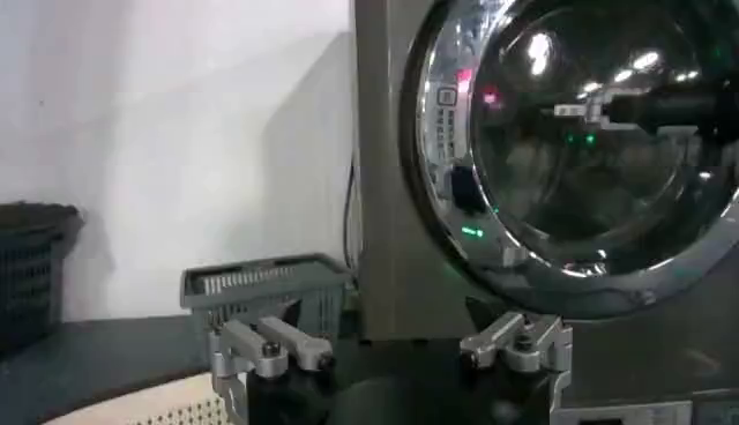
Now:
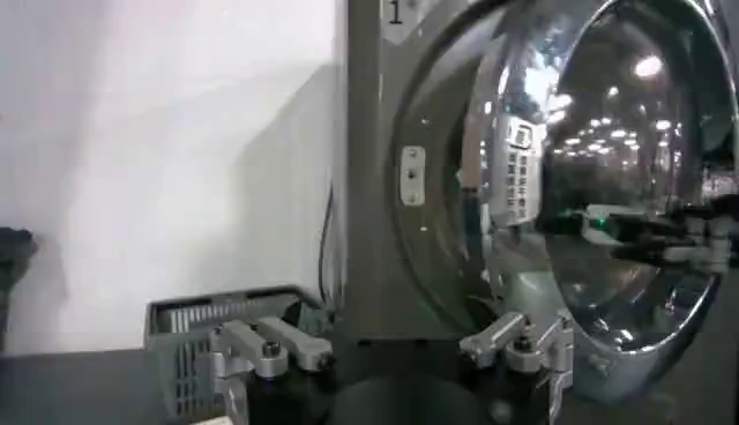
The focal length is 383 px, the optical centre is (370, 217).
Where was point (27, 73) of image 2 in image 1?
[62, 57]
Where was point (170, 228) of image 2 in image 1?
[200, 200]
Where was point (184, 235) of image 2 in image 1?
[213, 207]
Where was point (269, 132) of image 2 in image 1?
[289, 103]
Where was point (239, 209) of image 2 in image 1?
[264, 181]
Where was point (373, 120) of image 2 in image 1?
[383, 75]
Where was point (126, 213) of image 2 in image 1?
[159, 187]
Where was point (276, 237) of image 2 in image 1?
[300, 207]
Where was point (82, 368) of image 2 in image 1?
[130, 332]
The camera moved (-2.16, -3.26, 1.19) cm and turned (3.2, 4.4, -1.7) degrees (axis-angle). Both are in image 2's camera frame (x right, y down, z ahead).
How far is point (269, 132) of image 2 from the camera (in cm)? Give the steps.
Same point in image 1: (289, 103)
Lens distortion: small
With the camera's turn undone = (289, 103) rotated by (-3.2, -4.4, 1.7) degrees = (262, 121)
Shift in y = 121 - 132 = -11 px
Pixels from centre = 121 - 217 = -96 px
Depth = (focal length * move down - pixels from centre * move ahead) / shift = (383 * (-3.26) - (-96) * 1.19) / (-11) = (-1248.58 - (-114.24)) / (-11) = -1134.34 / (-11) = 103.1 cm
